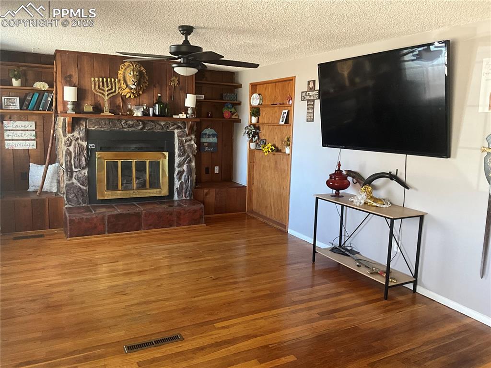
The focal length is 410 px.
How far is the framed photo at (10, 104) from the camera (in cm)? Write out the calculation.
Edge pixels: (1, 103), (19, 103)
True span ≈ 24.3 cm
Apparent span = 19 − 1 = 18 px
Depth = focal length × true span ÷ apparent span = 410 × 24.3 ÷ 18 = 553.5 cm
